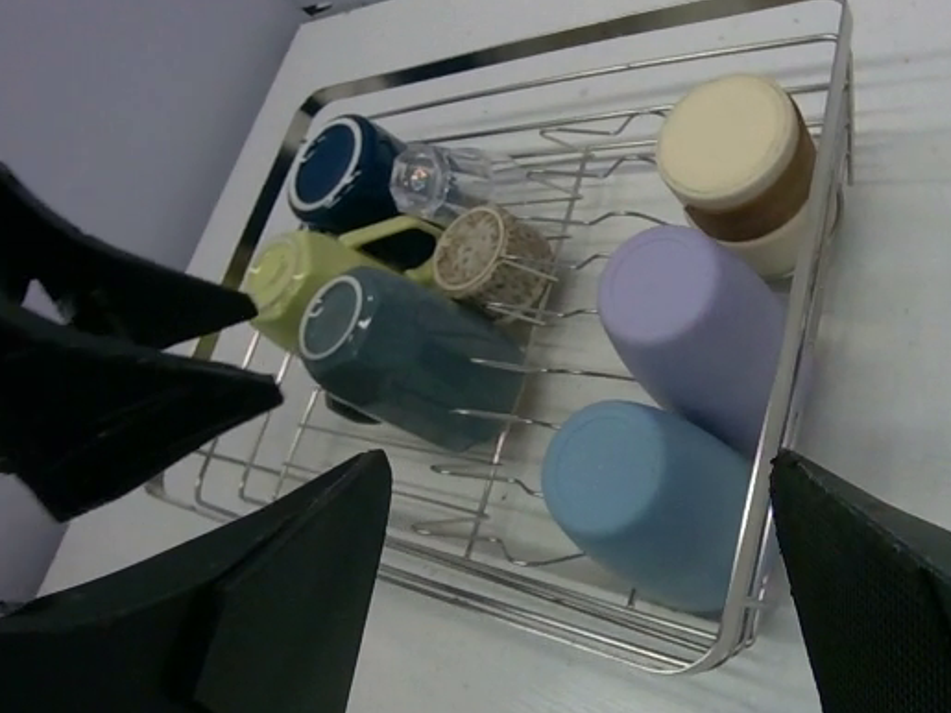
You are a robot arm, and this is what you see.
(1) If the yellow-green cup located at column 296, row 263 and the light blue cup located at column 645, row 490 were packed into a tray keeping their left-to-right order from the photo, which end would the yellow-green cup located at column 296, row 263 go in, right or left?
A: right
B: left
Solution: B
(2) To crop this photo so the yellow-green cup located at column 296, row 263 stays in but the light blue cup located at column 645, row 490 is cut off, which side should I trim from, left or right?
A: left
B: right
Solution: B
